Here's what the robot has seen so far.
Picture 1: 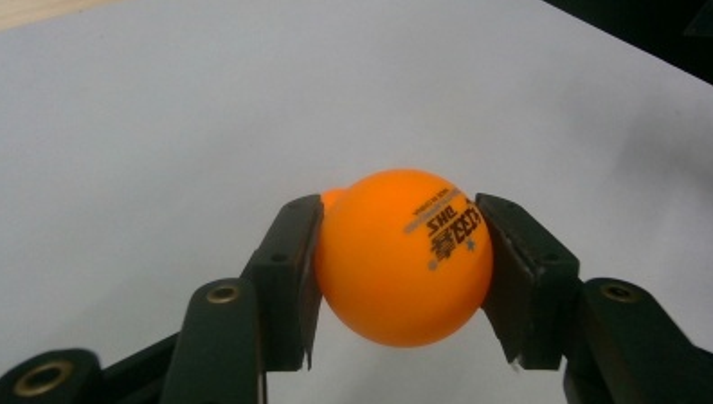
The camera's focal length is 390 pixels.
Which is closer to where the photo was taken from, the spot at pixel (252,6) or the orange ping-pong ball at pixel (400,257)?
The orange ping-pong ball at pixel (400,257), by the look of it.
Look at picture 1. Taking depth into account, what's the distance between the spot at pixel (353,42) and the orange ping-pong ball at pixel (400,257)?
Roughly 0.300 m.
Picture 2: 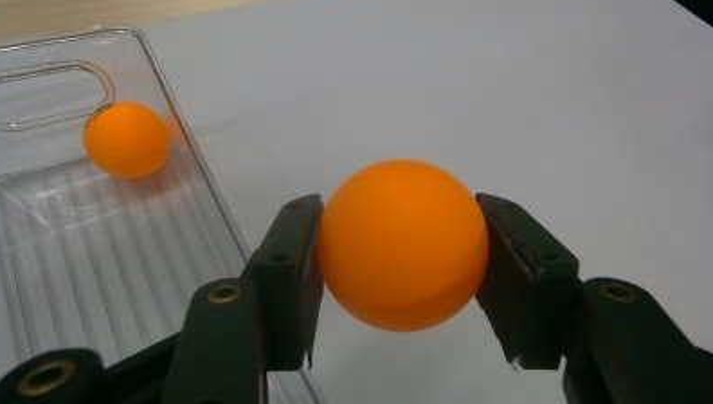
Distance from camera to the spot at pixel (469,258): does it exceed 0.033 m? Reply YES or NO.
YES
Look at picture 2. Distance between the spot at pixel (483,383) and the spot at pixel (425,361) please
About 0.032 m.
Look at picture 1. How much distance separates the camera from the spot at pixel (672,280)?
Its depth is about 0.243 m.
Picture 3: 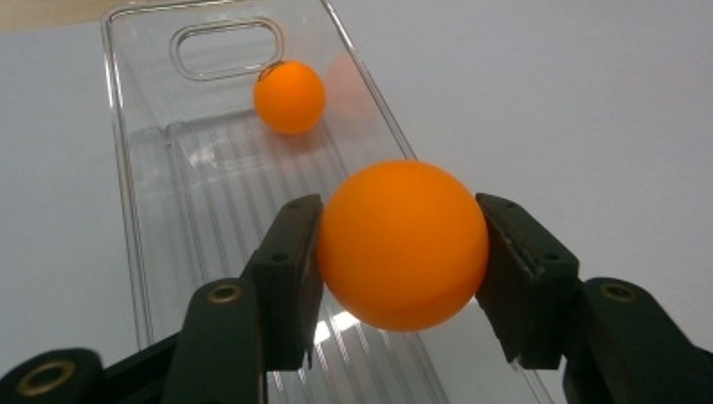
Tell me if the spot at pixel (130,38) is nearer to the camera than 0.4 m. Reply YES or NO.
YES
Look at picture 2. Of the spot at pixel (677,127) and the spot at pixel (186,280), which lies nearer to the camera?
The spot at pixel (186,280) is closer.
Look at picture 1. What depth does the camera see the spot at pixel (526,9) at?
I'd estimate 0.421 m.
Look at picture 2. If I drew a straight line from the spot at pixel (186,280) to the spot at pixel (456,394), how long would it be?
Around 0.147 m.
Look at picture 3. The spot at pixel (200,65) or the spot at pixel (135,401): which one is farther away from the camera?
That would be the spot at pixel (200,65).
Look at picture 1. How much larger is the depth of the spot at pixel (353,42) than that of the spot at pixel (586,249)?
Roughly 0.085 m farther from the camera.
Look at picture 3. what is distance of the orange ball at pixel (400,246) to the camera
I'd say 0.069 m.
